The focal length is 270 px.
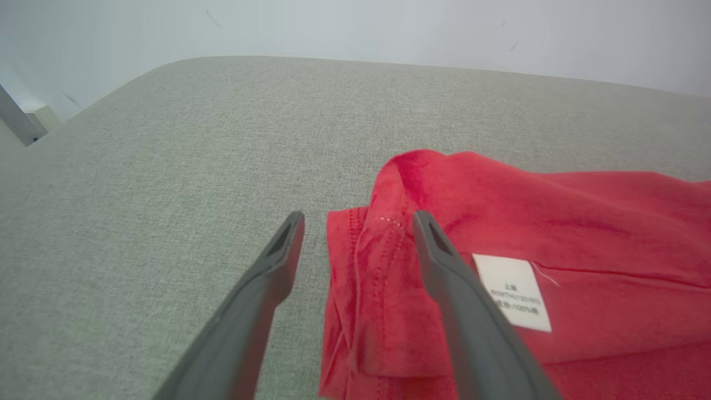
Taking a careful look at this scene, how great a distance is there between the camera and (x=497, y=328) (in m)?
0.062

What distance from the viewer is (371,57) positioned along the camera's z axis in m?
0.549

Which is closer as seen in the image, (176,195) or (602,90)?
(176,195)

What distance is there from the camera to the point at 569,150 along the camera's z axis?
0.212m

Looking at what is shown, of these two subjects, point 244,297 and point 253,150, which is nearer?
point 244,297

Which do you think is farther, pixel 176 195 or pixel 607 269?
pixel 176 195

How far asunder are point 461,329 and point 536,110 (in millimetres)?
276

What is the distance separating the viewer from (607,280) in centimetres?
12.6

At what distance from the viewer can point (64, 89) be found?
627mm

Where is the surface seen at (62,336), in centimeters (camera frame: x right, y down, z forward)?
(-14.5, 6.2, 12.4)

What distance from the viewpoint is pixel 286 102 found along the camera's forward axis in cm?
25.9

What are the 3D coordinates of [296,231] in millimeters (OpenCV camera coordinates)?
(-21, 7, 96)

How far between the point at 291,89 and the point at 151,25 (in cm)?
50.2

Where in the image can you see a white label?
(514, 291)

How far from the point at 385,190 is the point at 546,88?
295mm

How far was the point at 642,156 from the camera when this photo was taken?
0.211 metres

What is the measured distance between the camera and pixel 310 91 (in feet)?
0.908
